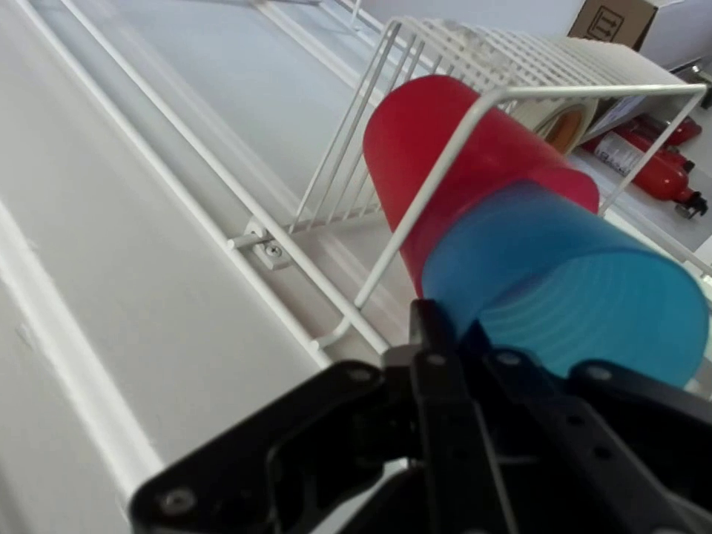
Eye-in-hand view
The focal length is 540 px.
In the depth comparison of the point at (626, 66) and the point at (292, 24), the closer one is the point at (626, 66).
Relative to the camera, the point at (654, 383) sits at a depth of 11.9 cm.
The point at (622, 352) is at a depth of 16.5 cm.
